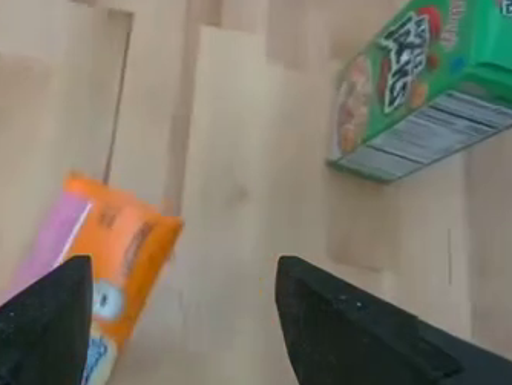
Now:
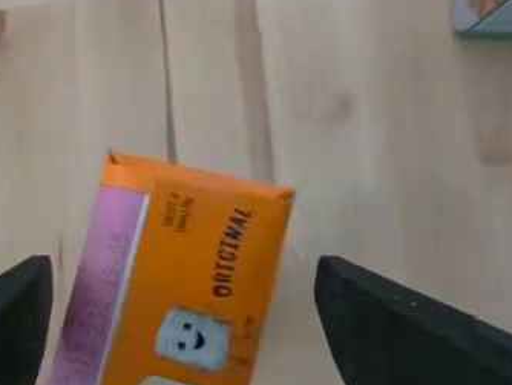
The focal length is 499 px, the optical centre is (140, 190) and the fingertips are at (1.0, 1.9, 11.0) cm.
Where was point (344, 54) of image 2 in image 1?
[248, 159]
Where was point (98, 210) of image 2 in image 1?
[60, 207]
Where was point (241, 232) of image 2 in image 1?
[144, 238]
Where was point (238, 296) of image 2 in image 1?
[134, 278]
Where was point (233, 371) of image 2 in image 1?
[122, 323]
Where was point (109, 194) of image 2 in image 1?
[70, 198]
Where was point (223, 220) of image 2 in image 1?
[135, 227]
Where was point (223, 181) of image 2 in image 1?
[141, 204]
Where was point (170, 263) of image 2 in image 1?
[98, 248]
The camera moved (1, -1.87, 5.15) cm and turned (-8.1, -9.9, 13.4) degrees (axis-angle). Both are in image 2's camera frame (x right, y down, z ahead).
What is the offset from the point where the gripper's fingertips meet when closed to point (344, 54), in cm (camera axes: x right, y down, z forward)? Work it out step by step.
In image 1: (248, 159)
Lens distortion: small, but the parallax is too slight for a reliable depth
Estimated depth ≈ 22.5 cm
Right of the camera = (x − centre x) × depth ÷ focal length = (344 − 140) × 22.5 ÷ 499 = 9.2 cm
Down from the camera = (y − centre y) × depth ÷ focal length = (54 − 190) × 22.5 ÷ 499 = -6.1 cm
From the fingertips = (right, down, depth) − fingertips = (9.2, -6.1, 22.5) − (1.0, 1.9, 11.0) = (8.2, -8.0, 11.5) cm
Between the fingers? no
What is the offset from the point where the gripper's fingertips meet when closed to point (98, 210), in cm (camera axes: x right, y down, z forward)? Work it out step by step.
In image 1: (60, 207)
Lens distortion: small
Corrected for the turn = (60, 207) rotated by (8.1, 9.9, -13.4) degrees = (144, 145)
Disparity in y = 145 − 210 = -65 px
Pixels from centre = 145 − 190 = -45 px
Depth = (focal length × move down − pixels from centre × move ahead) ÷ disparity = (499 × (-1.87) − (-45) × 5.15) ÷ (-65) = (-933.13 − (-231.75)) ÷ (-65) = -701.38 ÷ (-65) = 10.8 cm
Right of the camera = (x − centre x) × depth ÷ focal length = (98 − 140) × 10.8 ÷ 499 = -0.9 cm
Down from the camera = (y − centre y) × depth ÷ focal length = (210 − 190) × 10.8 ÷ 499 = 0.4 cm
From the fingertips = (right, down, depth) − fingertips = (-0.9, 0.4, 10.8) − (1.0, 1.9, 11.0) = (-1.9, -1.5, -0.2) cm
Between the fingers? maybe
